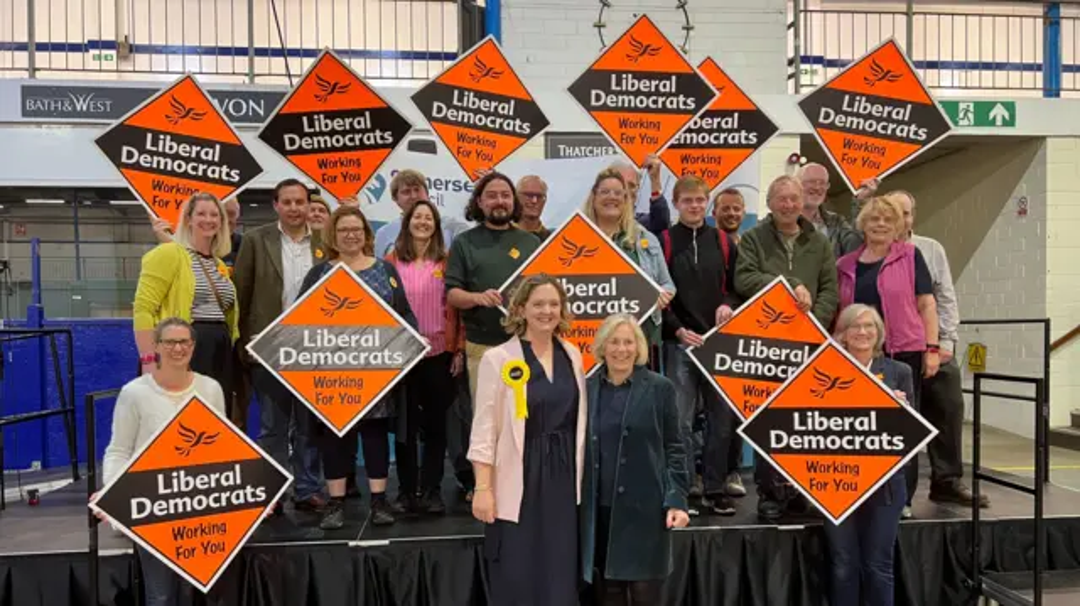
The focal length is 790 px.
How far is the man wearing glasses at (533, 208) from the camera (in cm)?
382.0
